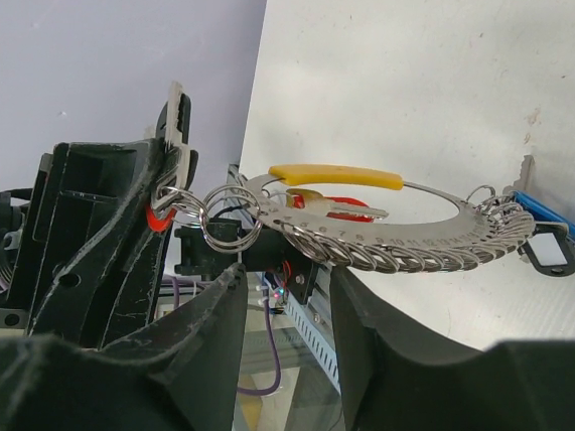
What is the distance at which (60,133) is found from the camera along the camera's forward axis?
2.235 feet

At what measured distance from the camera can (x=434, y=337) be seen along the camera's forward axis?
79mm

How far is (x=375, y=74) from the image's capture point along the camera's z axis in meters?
0.41

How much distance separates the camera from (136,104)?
712mm

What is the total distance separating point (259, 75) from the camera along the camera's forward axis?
701mm

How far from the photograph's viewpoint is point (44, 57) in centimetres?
63.3

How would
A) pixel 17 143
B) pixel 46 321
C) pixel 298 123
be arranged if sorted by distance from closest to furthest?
pixel 46 321, pixel 298 123, pixel 17 143

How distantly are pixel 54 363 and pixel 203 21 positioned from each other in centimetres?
77.2

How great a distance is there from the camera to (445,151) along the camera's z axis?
0.32 metres

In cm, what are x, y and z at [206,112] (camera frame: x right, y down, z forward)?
(-15.6, -20.0, 76.7)

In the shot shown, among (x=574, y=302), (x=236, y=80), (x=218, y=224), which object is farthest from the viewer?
(x=236, y=80)

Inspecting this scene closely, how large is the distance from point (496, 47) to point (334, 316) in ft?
0.84

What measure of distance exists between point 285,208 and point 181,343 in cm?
8.7

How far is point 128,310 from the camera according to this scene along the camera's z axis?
19.9 centimetres

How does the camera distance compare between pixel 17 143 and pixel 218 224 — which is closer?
pixel 218 224

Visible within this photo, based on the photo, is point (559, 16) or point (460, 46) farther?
point (460, 46)

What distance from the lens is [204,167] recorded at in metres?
0.81

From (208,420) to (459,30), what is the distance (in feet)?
1.11

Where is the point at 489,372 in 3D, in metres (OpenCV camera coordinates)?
(0.020, 0.015, 0.037)

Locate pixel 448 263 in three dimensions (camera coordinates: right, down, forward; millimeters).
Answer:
(67, 20, 160)

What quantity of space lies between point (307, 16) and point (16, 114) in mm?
494

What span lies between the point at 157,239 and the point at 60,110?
62.2cm

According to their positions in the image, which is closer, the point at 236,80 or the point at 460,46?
the point at 460,46
